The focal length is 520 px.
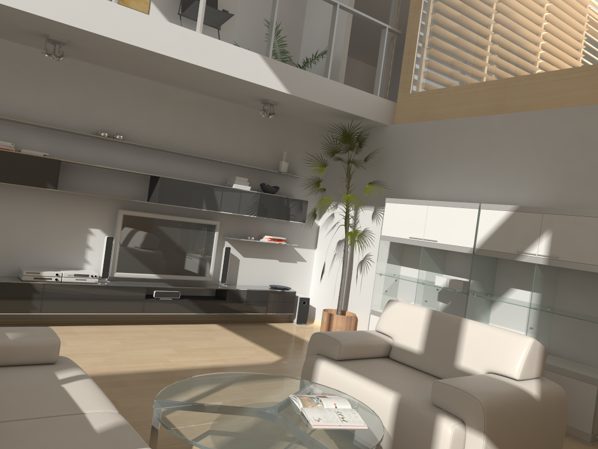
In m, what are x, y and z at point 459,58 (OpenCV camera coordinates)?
(1.79, -1.85, 5.80)

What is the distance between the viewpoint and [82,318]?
18.1 ft

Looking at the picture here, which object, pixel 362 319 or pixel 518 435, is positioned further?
pixel 362 319

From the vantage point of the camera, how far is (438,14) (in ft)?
20.0

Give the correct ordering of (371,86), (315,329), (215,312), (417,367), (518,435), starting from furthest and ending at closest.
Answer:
(371,86), (315,329), (215,312), (417,367), (518,435)

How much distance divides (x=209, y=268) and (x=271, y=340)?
118 cm

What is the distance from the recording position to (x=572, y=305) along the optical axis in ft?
14.6

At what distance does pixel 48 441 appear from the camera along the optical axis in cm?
194

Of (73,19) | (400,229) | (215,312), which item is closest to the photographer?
(73,19)

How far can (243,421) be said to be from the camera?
8.27 feet

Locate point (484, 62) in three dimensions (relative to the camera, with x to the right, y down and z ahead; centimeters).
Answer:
(198, -172, 552)

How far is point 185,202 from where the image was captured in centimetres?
579

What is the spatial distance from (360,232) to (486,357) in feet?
9.38

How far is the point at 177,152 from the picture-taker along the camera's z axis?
5.78m

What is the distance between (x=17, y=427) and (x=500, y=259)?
4306mm

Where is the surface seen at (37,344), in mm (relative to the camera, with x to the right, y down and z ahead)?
(-1380, 634, 2734)

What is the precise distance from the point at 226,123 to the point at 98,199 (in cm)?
178

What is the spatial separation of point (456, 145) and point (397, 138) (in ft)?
2.89

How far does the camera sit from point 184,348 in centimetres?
502

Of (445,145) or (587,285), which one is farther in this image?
(445,145)

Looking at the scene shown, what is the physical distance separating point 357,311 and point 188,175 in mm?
2675

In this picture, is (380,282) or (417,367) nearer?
(417,367)

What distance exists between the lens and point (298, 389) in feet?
10.2
